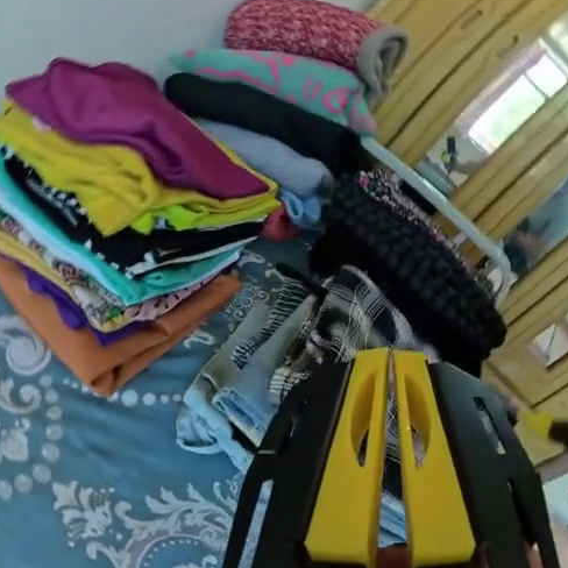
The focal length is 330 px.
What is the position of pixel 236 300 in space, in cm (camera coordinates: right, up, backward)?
(-8.5, -2.8, -59.9)

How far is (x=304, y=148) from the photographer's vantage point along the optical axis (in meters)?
0.67

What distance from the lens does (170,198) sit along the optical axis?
1.095ft

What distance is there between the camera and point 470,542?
4.3 centimetres

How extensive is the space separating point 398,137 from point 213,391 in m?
0.98

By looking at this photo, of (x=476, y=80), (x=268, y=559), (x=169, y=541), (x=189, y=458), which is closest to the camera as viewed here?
(x=268, y=559)

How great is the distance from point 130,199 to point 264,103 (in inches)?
17.79

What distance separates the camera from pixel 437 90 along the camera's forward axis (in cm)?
89.5

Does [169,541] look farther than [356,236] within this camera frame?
No

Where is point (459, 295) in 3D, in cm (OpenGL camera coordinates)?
(32.0, -1.0, -54.5)

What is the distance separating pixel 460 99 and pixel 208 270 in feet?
3.01

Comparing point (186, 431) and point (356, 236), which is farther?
point (356, 236)

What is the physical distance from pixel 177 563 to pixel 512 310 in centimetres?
126.8

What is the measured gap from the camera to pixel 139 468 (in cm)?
34.2

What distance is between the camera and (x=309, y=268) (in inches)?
29.94

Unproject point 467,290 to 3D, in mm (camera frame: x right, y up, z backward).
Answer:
(336, 0, -542)

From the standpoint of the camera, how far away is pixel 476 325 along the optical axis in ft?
1.76

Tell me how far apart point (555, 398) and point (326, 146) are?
4.726 feet

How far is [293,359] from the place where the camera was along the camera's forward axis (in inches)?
13.22

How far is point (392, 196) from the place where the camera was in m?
0.60

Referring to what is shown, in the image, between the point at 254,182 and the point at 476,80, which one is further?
the point at 476,80

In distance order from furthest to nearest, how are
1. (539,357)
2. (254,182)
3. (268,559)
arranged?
(539,357), (254,182), (268,559)

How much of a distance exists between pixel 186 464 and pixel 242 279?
35.6cm
